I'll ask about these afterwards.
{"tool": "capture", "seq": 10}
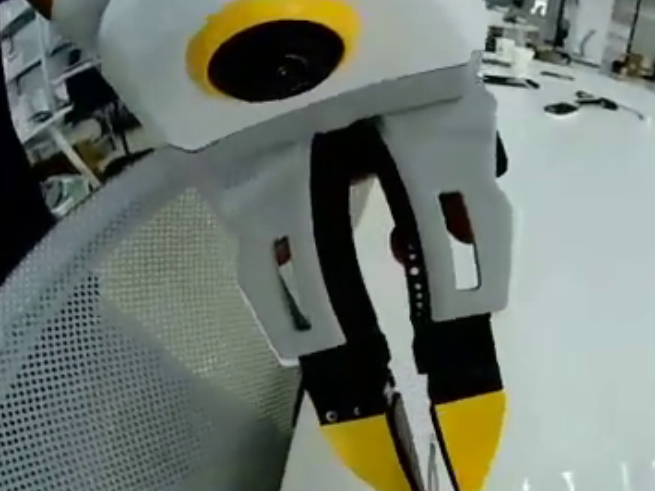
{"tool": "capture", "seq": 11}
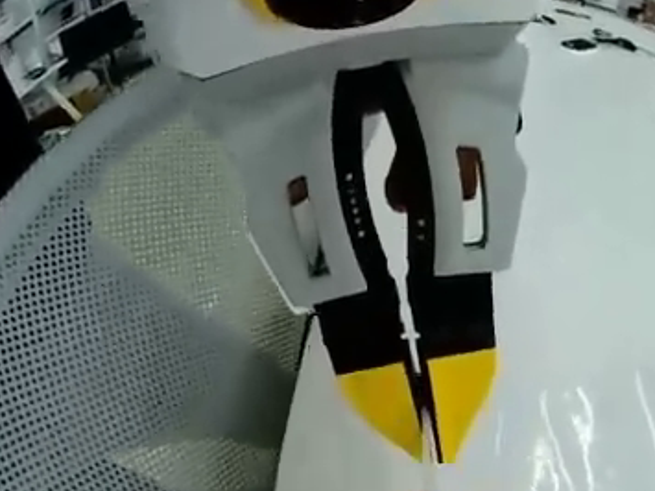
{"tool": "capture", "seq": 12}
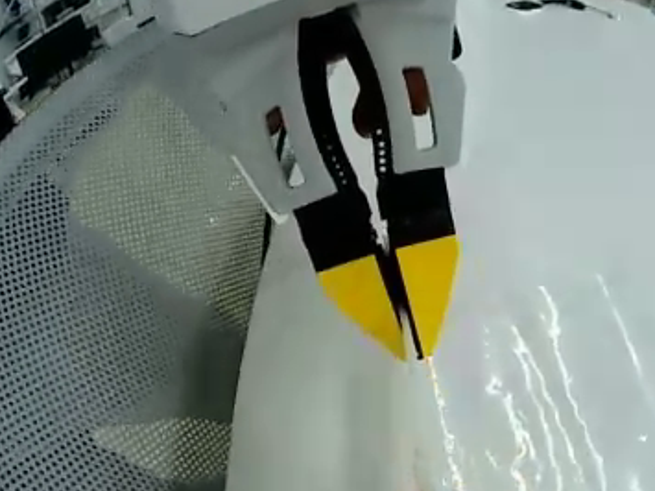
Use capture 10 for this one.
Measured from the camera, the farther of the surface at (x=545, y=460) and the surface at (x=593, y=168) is the surface at (x=593, y=168).
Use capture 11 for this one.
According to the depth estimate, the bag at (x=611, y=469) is 13.5 cm from the camera.
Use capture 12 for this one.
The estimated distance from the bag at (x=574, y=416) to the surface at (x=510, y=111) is 28.6 cm.
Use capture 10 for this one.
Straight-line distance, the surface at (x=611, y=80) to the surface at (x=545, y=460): 155.8 cm.
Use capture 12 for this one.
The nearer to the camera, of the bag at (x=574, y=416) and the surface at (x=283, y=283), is the bag at (x=574, y=416).
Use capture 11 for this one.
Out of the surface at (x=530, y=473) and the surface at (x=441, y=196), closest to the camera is the surface at (x=441, y=196).
